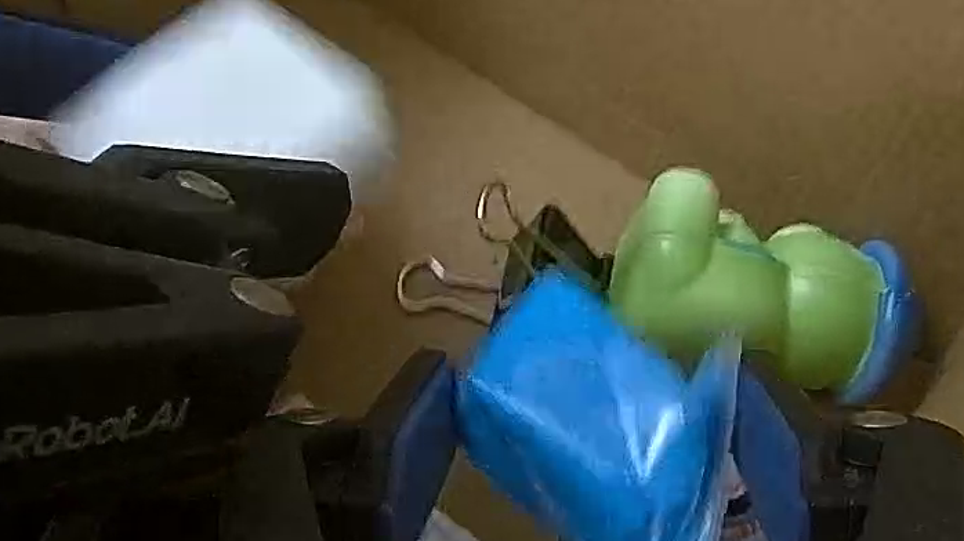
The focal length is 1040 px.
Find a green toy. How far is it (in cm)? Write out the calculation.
Location: (803, 297)
Opposite edges: (619, 241), (910, 352)
Apparent span = sqrt((910 - 619)^2 + (352 - 241)^2) = 311 px
Real span ≈ 7.3 cm
Depth = focal length * real span / apparent span = 1040 * 7.3 / 311 = 24.4 cm
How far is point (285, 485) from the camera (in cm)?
8.1
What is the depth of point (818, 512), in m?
0.090
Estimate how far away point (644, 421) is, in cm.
12.0
